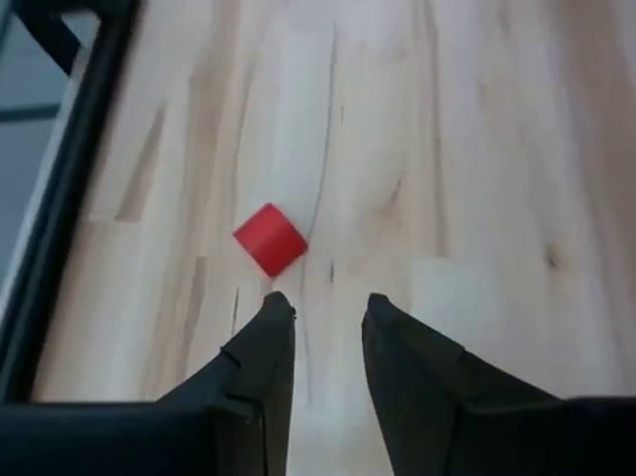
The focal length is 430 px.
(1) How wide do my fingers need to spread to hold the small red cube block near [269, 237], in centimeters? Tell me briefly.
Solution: Measured across, the small red cube block near [269, 237] comes to 3.4 cm.
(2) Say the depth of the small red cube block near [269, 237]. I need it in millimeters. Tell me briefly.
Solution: The depth of the small red cube block near [269, 237] is 236 mm.
